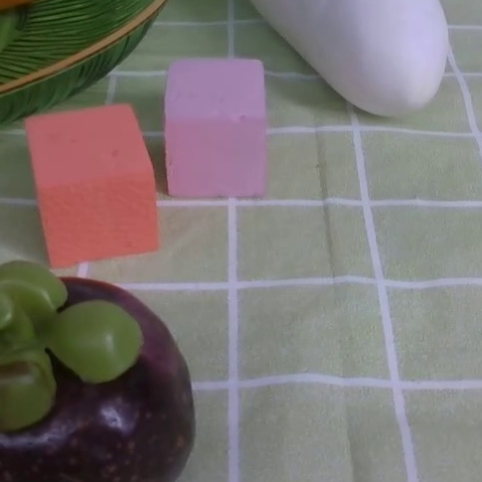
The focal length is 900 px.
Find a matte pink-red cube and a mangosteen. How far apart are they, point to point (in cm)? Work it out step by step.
Matte pink-red cube: pixel (213, 99), depth ~ 29.7 cm
Mangosteen: pixel (50, 375), depth ~ 19.0 cm
Difference across the image ~ 7.7 cm
Depth difference = 29.7 - 19.0 = 10.7 cm
Distance = sqrt(difference across the image**2 + depth difference**2) = sqrt(7.7**2 + 10.7**2) = 13.2 cm
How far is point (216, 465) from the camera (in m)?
0.240
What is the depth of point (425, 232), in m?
0.307
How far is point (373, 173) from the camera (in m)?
0.328
